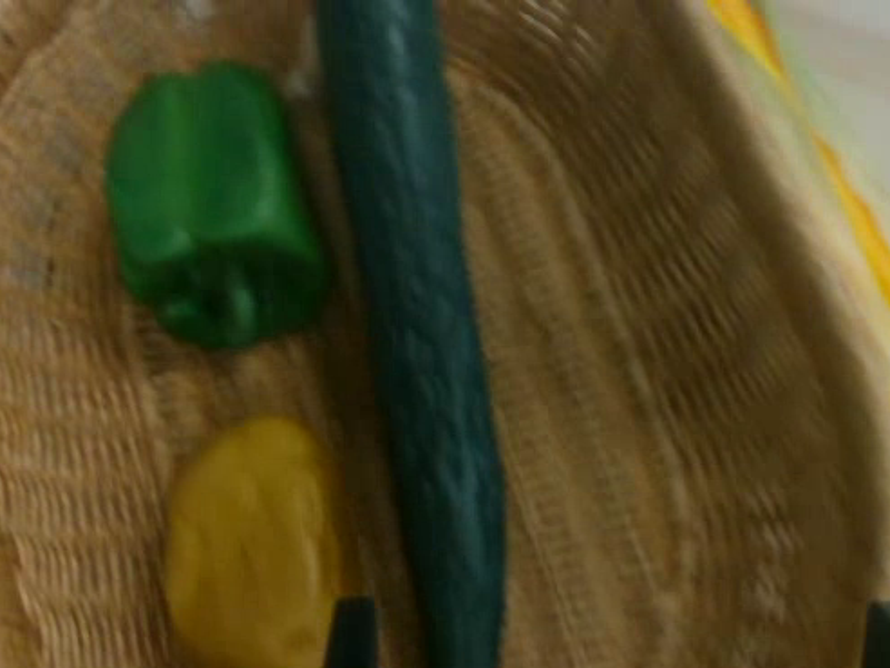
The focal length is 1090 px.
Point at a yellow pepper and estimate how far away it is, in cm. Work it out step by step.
Location: (254, 553)
Endpoints: (164, 569), (342, 545)
Apparent size = √((342 - 164)² + (569 - 545)²) = 180 px
Physical size ≈ 5.3 cm
Depth = focal length · physical size / apparent size = 1090 · 5.3 / 180 = 32.1 cm
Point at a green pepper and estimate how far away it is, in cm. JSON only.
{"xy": [212, 201], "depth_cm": 33.5}
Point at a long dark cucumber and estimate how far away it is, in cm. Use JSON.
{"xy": [424, 346], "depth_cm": 32.4}
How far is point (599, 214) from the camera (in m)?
0.38
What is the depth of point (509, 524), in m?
0.36
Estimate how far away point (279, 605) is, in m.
0.31
